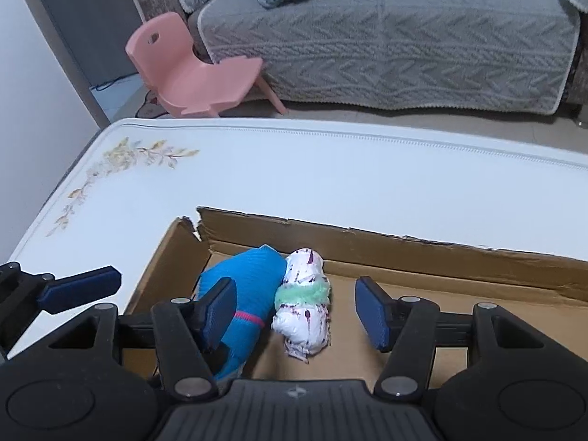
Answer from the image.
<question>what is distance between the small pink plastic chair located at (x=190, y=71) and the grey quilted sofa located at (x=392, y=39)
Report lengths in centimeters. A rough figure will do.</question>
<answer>Straight line: 63 cm.</answer>
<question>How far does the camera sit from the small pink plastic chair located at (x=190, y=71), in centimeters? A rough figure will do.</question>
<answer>It's roughly 103 cm from the lens.</answer>
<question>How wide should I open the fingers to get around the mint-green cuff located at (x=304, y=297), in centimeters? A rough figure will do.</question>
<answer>Somewhere near 4 cm.</answer>
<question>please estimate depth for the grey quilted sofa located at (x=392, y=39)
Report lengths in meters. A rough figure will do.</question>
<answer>It's 0.86 m away.</answer>
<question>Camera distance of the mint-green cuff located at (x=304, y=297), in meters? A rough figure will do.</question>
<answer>The mint-green cuff located at (x=304, y=297) sits about 0.21 m away.</answer>
